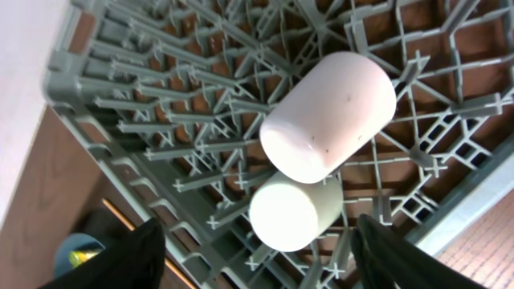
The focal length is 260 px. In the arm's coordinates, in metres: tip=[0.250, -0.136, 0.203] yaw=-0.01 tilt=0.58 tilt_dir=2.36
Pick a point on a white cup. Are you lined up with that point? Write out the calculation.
White cup: pixel (336, 109)
Spot straight below the gripper: (323, 182)
Gap right in the image ≈ 0.014 m
Gap up in the image ≈ 0.055 m
Image right, in the arm's axes = (cos(yaw), sin(yaw)) = (cos(-0.01), sin(-0.01)) = (1.000, -0.010)
Image up, in the arm's axes = (-sin(yaw), cos(yaw)) = (0.010, 1.000)
Move = gap right * image right + gap up * image up = 0.014 * (1.000, -0.010) + 0.055 * (0.010, 1.000) = (0.015, 0.055) m
Target = tip + move = (0.250, -0.136) + (0.015, 0.055) = (0.265, -0.081) m
Length of the move = sqrt(0.015^2 + 0.055^2) = 0.057 m
Lined up (within 0.02 m)? 0.057 >= 0.02, so no
